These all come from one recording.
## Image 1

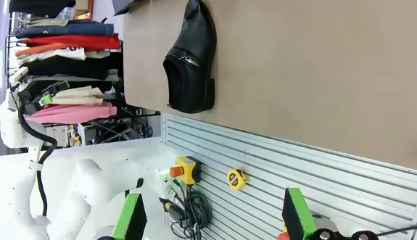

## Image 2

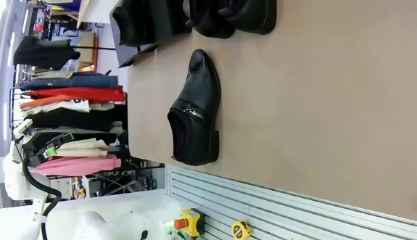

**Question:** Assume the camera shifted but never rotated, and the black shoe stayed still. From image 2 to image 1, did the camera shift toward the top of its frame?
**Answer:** no

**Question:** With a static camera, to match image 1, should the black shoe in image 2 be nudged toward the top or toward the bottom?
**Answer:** toward the top

